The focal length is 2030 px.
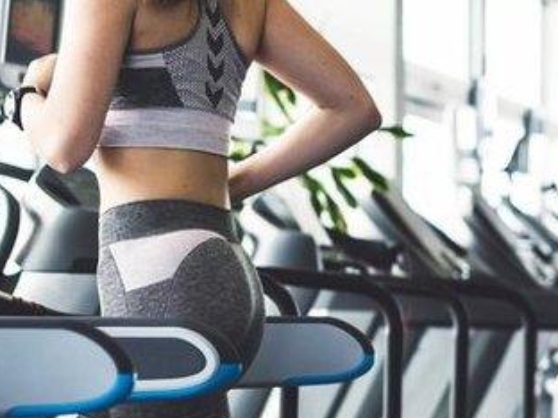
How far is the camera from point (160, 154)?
2.17 meters

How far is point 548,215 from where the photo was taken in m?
7.02

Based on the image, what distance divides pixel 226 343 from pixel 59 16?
132cm

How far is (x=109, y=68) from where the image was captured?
6.85ft

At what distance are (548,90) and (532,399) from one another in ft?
22.1

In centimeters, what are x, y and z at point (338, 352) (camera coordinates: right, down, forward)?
(7, 17, 237)

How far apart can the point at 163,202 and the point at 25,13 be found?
30.2 inches

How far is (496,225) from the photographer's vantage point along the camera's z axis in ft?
17.8

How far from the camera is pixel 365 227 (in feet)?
22.1

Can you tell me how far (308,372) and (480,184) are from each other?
3640mm

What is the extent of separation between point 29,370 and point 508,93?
8707 millimetres

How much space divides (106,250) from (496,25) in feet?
25.2

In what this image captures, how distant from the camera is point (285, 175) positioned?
247 centimetres

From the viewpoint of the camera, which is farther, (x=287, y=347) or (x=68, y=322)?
(x=287, y=347)

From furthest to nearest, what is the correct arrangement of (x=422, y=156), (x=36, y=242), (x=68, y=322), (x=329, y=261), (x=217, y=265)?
(x=422, y=156), (x=329, y=261), (x=36, y=242), (x=217, y=265), (x=68, y=322)

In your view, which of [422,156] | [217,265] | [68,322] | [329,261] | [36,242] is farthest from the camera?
[422,156]

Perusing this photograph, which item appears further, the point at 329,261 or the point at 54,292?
the point at 329,261

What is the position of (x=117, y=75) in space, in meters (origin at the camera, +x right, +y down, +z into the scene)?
(-0.17, -0.14, 2.12)

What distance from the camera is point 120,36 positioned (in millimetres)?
2099

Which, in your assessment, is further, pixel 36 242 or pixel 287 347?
pixel 36 242

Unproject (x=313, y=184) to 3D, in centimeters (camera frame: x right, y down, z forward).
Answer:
(9, -6, 506)

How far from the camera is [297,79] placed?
2387mm

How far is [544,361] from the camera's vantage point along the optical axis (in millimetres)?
6545
